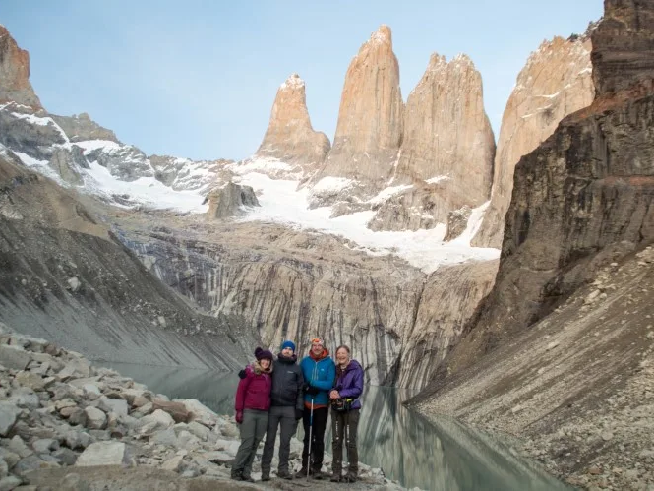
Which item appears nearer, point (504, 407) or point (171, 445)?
point (171, 445)

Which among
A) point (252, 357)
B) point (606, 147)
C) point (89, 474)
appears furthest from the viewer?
point (252, 357)

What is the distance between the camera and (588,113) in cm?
4253

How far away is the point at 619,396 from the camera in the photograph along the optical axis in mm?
19584

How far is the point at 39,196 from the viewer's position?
53.3 m

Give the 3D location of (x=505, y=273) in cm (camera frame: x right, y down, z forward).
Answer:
(1183, 183, 4243)

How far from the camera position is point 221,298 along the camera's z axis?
70.0 metres

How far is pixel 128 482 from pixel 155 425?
3.64 meters

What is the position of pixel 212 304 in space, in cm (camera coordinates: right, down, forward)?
(-1247, 645, 6915)

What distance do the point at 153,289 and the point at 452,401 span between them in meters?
32.9

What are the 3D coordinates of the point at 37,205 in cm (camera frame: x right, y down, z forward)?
(-2398, -334, 5217)

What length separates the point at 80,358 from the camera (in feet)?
50.0

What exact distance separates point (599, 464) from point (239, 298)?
188 ft

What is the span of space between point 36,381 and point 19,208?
144 feet

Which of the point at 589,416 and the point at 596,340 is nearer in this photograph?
the point at 589,416

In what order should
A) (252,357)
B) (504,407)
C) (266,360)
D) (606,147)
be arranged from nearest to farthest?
(266,360) < (504,407) < (606,147) < (252,357)

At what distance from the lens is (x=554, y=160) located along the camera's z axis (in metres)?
42.3

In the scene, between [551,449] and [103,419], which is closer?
[103,419]

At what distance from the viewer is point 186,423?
40.0 feet

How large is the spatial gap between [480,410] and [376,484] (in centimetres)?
1814

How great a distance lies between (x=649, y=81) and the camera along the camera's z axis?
131 ft

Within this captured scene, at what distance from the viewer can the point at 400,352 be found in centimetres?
6917

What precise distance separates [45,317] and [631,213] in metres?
36.4
